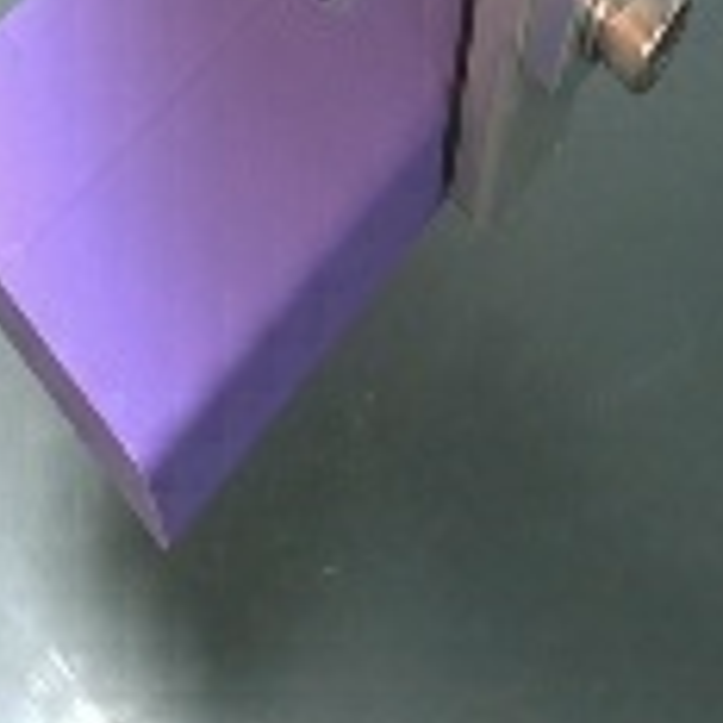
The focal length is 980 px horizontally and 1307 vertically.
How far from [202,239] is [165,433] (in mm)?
19

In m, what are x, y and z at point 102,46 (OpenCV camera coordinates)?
(-0.035, -0.032, 0.128)

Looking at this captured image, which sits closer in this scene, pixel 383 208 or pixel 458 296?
pixel 383 208

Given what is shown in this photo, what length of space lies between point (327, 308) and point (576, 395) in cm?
9.0

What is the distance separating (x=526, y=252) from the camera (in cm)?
21.4

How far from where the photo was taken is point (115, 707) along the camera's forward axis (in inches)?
6.83

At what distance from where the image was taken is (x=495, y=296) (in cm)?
20.9

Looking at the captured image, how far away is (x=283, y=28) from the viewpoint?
13.0cm

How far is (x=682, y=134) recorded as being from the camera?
0.229m

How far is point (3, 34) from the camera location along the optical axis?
12.8 centimetres

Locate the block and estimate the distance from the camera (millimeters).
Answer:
(177,177), 121 millimeters

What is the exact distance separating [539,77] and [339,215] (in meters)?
0.028

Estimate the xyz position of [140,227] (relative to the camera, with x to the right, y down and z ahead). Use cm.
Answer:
(-2.7, -1.2, 11.9)

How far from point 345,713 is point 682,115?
0.131 metres

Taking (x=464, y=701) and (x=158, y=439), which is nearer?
(x=158, y=439)

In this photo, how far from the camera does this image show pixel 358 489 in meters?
0.192

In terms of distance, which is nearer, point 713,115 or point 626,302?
point 626,302

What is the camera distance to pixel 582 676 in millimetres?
183
